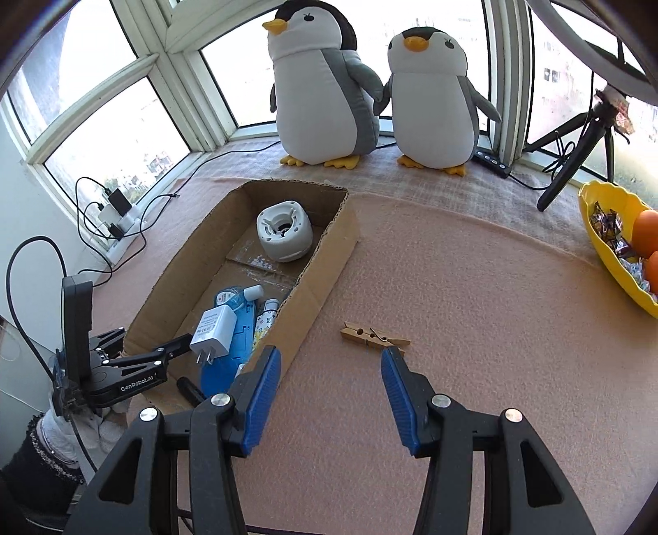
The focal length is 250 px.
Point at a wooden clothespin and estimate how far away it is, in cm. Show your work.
Position in the image: (378, 338)
Edges: (342, 328), (402, 346)
Span in the image = sqrt((402 - 342)**2 + (346 - 328)**2) = 63 px
Real span ~ 5.3 cm
Distance from the camera = focal length * real span / span in the image = 250 * 5.3 / 63 = 21.0 cm
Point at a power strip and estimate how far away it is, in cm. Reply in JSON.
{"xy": [483, 157], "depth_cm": 30.4}
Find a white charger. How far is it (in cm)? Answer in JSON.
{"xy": [213, 335], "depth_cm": 20.1}
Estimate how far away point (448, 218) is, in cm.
26.6
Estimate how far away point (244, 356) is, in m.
0.222
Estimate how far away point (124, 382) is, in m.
0.146
